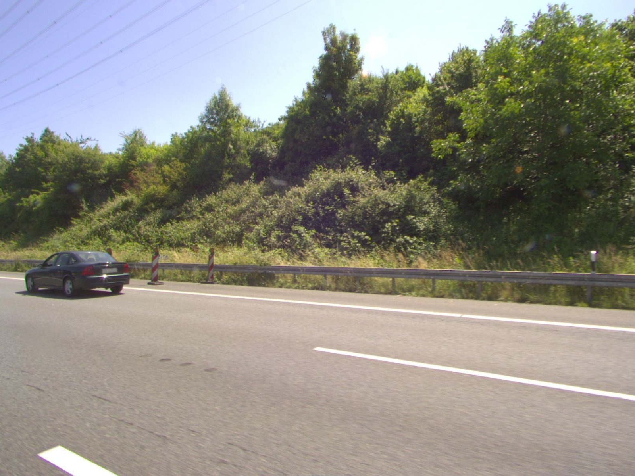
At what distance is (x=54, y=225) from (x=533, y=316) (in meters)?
42.1

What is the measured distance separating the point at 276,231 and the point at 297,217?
49.5 inches

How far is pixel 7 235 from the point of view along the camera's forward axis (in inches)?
1587

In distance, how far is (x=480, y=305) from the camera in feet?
33.3

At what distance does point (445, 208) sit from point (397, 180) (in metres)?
3.90

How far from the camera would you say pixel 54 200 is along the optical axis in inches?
1516

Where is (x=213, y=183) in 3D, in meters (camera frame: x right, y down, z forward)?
(-8.10, -4.08, 30.40)

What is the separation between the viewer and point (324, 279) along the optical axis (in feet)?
45.9

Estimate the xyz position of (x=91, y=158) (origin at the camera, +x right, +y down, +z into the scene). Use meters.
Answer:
(-21.89, -7.34, 37.71)

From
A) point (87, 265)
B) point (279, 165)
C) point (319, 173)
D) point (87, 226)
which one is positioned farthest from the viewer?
point (87, 226)

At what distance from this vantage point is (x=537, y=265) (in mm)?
12732

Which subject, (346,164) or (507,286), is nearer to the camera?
(507,286)

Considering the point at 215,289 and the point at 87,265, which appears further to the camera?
the point at 215,289

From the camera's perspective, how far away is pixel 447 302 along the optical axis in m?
10.6

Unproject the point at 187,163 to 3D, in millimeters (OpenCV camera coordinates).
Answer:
(-10610, -5891, 31990)

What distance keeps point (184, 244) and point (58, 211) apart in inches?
843

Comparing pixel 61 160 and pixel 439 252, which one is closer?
pixel 439 252

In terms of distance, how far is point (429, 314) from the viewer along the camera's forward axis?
867 cm

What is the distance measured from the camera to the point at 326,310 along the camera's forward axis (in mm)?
9284

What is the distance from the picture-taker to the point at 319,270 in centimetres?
1443

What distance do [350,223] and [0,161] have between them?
64.5 meters

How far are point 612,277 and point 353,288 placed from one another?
23.6 feet

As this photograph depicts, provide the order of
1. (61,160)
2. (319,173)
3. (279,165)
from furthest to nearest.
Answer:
(61,160) > (279,165) > (319,173)
